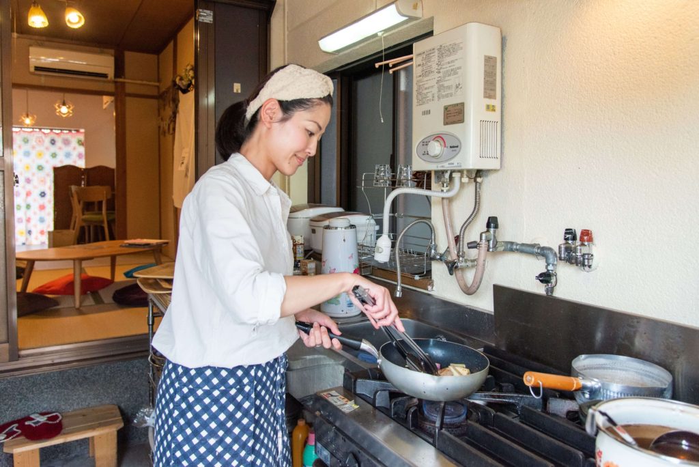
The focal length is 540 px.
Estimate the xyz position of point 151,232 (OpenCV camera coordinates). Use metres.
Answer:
(-2.72, -0.01, 7.40)

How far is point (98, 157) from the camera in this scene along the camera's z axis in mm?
8539

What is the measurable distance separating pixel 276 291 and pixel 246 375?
1.17 feet

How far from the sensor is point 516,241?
157 cm

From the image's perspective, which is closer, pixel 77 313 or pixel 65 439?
pixel 65 439

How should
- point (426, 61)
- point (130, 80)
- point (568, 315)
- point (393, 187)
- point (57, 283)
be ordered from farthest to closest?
point (130, 80), point (57, 283), point (393, 187), point (426, 61), point (568, 315)

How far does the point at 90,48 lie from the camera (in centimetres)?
688

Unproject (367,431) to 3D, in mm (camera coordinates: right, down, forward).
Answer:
(39, 426, 1159)

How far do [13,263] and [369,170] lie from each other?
1.70 meters

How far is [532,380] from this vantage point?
0.98 meters

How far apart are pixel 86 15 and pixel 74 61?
1.28 metres

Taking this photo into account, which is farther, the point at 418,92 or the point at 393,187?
the point at 393,187

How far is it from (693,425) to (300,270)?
5.85 ft

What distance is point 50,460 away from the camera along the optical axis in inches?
105

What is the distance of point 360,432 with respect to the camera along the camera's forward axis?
3.87 ft

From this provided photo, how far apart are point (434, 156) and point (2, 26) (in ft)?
6.76

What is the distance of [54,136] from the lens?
836 centimetres

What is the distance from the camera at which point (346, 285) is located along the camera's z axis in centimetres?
102

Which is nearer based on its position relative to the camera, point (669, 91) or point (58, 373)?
point (669, 91)

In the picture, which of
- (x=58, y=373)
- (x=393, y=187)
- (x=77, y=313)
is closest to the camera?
(x=393, y=187)

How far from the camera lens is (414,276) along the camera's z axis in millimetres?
1986

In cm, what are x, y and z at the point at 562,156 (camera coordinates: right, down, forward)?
(56, -21, 142)

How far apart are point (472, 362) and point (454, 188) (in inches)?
21.2
